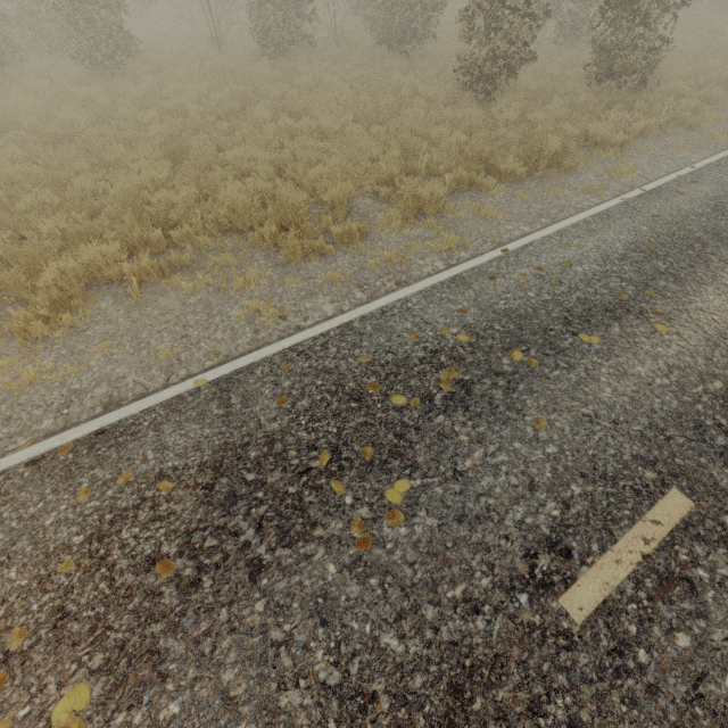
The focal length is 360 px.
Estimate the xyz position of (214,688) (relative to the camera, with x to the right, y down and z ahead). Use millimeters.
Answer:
(-942, 2046, 2293)

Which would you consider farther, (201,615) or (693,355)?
(693,355)

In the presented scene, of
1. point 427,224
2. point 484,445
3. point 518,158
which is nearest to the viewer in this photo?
point 484,445

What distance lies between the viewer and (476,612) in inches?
99.6

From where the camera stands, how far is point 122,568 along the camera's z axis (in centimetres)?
278

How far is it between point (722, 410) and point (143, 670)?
17.5 feet

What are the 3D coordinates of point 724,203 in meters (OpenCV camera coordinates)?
(6.52, -2.91, 6.59)

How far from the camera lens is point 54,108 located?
1166 centimetres

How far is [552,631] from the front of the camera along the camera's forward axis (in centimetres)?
245

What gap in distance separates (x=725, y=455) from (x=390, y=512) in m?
3.06

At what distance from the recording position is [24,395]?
4.22 metres

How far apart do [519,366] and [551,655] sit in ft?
8.41

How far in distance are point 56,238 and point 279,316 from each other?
446 centimetres

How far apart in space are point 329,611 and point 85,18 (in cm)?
2023

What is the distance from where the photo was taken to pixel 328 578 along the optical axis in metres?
2.69

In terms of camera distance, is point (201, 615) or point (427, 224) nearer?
point (201, 615)

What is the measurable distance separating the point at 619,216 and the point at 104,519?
27.6ft

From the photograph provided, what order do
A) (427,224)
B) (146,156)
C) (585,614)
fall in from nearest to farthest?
(585,614), (427,224), (146,156)

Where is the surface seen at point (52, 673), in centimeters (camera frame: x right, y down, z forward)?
(-202, 201, 236)

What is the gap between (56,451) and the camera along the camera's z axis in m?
3.55

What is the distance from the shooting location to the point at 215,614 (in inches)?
101

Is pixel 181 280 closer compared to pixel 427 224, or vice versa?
pixel 181 280

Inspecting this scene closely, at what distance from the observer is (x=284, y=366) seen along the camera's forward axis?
13.7 ft
